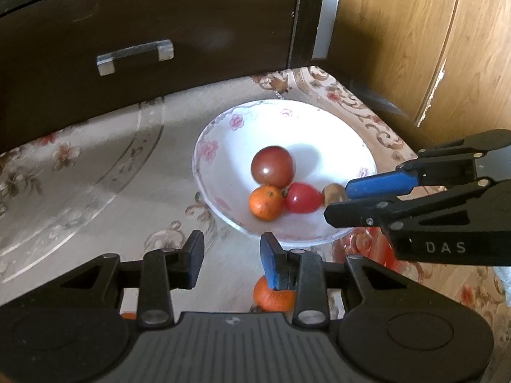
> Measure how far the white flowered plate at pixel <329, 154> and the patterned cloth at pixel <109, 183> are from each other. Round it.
10 in
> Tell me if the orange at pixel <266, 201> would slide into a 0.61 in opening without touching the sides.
no
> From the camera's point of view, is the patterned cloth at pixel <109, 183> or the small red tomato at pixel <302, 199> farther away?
the patterned cloth
